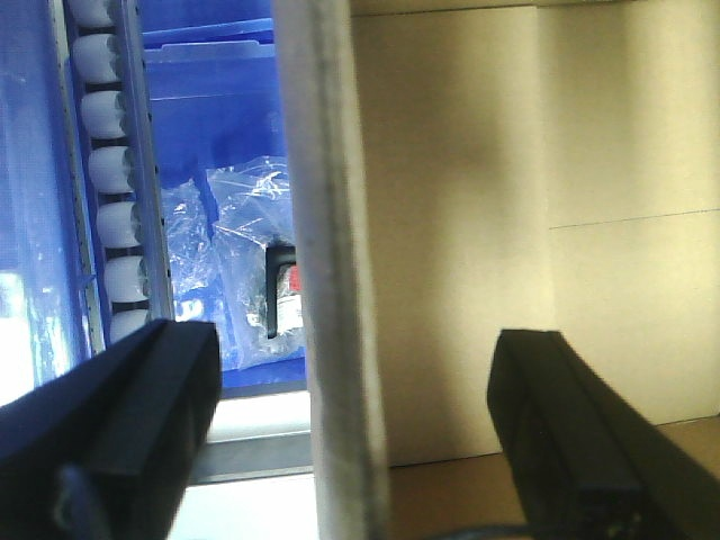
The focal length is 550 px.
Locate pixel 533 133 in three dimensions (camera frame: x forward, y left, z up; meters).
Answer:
(0.329, -0.110, 0.066)

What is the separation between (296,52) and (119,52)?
35.0 centimetres

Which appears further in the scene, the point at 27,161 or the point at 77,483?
the point at 27,161

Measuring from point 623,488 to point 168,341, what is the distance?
0.243 ft

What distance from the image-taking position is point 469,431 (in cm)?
33.0

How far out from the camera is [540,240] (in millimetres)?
329

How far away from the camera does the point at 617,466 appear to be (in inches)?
2.80

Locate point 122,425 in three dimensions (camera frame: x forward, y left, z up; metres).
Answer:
(0.078, 0.031, -0.025)

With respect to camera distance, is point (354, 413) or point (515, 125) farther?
point (515, 125)

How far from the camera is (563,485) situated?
0.073m

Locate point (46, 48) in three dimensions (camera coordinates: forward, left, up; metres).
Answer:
(0.314, 0.168, 0.110)

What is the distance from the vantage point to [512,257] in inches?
12.88

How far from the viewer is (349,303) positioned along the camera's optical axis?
0.070 metres

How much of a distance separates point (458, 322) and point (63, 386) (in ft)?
0.853

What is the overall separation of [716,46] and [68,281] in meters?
0.403

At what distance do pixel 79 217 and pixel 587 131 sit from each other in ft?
1.034

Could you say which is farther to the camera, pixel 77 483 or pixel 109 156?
pixel 109 156

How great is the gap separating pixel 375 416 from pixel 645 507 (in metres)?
0.033

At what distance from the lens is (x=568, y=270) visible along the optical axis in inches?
13.29

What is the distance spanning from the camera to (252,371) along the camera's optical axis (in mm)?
790

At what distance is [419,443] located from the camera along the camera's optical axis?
0.331 meters
